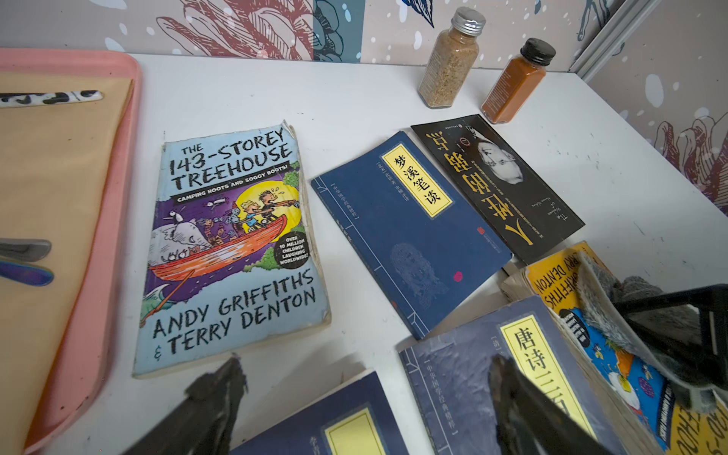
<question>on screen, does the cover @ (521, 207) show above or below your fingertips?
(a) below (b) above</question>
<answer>(b)</answer>
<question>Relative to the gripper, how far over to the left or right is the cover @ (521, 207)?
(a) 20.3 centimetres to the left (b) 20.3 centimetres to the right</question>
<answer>(b)</answer>
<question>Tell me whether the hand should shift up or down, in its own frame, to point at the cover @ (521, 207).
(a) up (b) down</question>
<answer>(b)</answer>
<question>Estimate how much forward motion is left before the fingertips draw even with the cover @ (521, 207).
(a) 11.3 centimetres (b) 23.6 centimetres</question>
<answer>(b)</answer>
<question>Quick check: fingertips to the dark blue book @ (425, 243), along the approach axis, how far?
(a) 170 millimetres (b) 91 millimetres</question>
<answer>(a)</answer>
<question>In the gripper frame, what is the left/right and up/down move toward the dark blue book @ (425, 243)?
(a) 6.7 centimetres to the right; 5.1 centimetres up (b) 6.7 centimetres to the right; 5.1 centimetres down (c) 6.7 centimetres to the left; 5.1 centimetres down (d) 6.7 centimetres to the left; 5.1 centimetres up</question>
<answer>(b)</answer>
